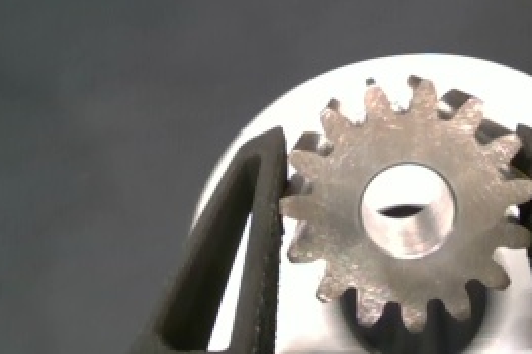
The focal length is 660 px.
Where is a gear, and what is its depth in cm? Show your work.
Pixel: (371, 211)
Endpoints: (394, 302), (423, 79)
Size in the image = √((423 - 394)² + (302 - 79)²) = 225 px
Actual size ≈ 3.6 cm
Depth = focal length · actual size / size in the image = 660 · 3.6 / 225 = 10.6 cm
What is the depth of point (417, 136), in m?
0.104
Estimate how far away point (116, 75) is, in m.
0.220
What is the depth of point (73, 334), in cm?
22.8
